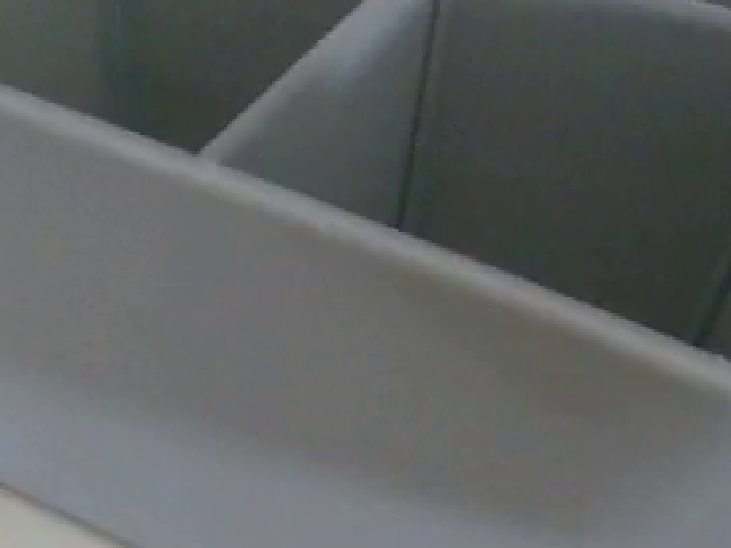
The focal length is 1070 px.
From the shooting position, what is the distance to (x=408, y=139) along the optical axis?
19.2 centimetres

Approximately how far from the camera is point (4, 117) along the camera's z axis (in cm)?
12.6

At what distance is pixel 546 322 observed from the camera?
110 millimetres

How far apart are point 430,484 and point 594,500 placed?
21 mm

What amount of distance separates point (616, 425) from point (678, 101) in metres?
0.084

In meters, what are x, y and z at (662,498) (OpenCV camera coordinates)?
(0.033, 0.025, 0.116)

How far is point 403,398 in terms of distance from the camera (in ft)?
0.410

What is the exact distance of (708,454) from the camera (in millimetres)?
111

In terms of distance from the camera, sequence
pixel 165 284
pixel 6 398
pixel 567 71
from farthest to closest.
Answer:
pixel 567 71 → pixel 6 398 → pixel 165 284

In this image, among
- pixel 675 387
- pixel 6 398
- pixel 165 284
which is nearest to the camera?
pixel 675 387

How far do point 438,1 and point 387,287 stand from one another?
83 millimetres

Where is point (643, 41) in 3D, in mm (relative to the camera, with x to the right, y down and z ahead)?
(45, -37, 177)

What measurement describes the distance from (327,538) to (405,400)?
0.033 metres

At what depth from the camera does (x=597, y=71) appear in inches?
7.18

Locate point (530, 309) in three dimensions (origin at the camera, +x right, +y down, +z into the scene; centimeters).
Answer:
(1.7, 0.4, 11.0)

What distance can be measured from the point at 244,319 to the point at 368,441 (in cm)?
2.2

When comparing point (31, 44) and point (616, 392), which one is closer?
point (616, 392)

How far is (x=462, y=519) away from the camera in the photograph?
133mm

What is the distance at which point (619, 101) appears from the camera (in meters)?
0.184

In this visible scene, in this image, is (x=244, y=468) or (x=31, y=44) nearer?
(x=244, y=468)

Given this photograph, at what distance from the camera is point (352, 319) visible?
0.121m

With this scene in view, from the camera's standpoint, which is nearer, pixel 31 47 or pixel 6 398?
pixel 6 398

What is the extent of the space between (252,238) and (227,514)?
0.052m
